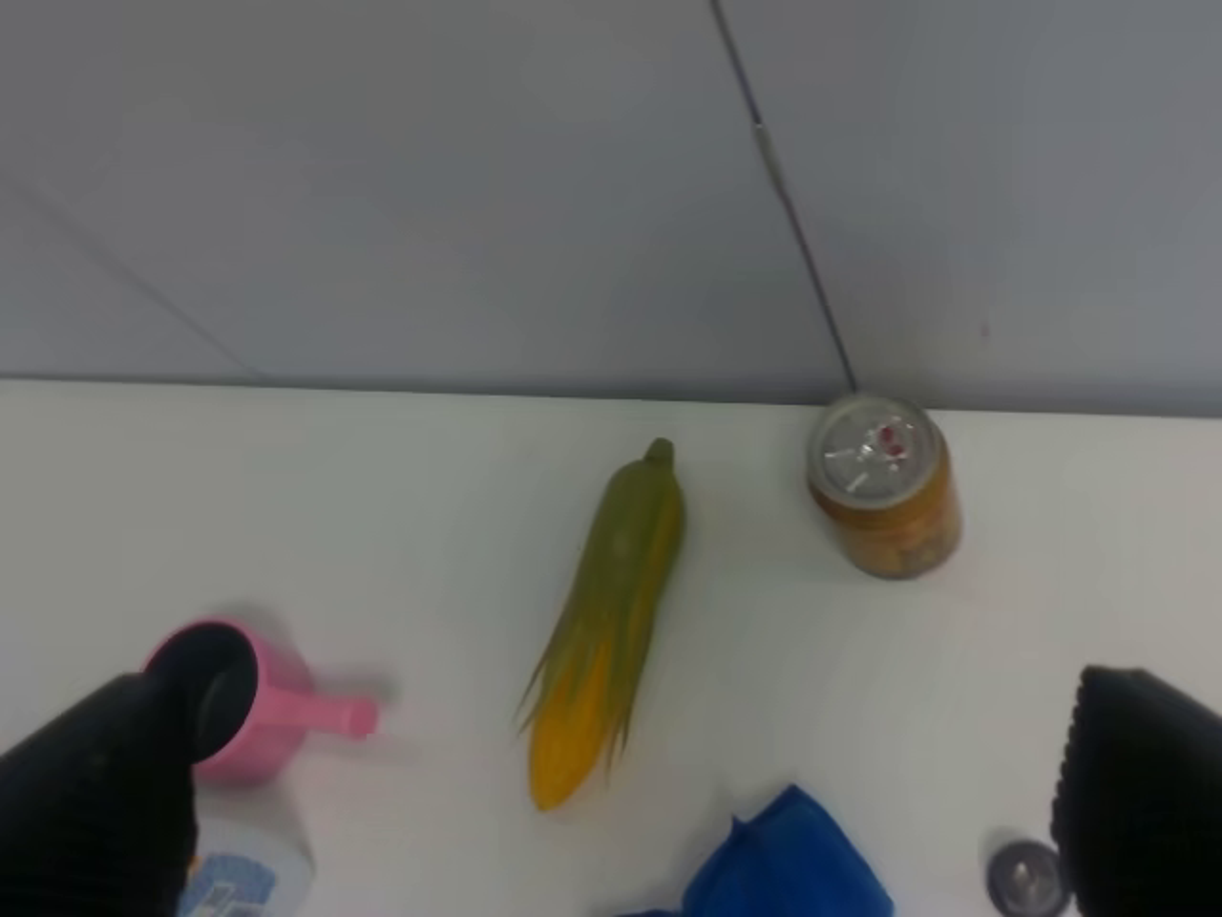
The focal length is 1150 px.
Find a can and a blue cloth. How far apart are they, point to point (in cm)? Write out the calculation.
Can: pixel (881, 478), depth ≈ 51.3 cm
Blue cloth: pixel (787, 864), depth ≈ 48.7 cm
Difference in the image plane ≈ 16.8 cm
Depth difference = 51.3 − 48.7 = 2.6 cm
Total distance = √(difference in the image plane² + depth difference²) = √(16.8² + 2.6²) = 17.0 cm
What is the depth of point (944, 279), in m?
0.51
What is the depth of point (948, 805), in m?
0.52
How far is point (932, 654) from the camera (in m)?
0.55
